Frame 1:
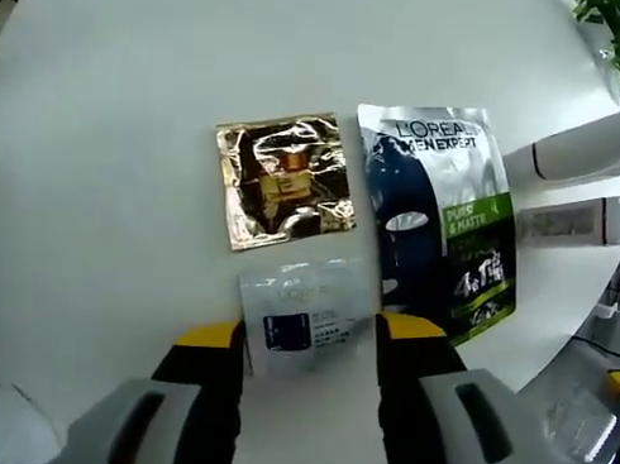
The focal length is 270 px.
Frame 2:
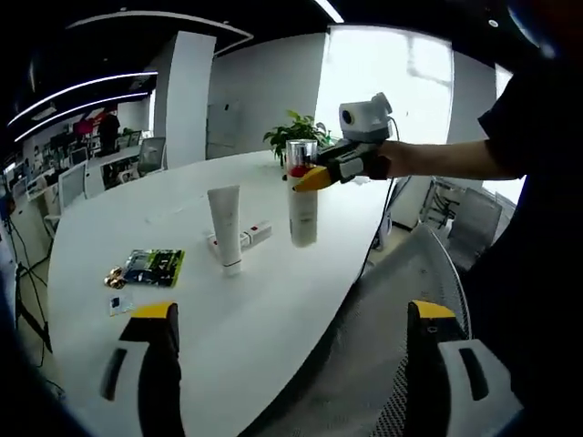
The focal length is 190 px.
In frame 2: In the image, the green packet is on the left.
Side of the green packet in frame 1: right.
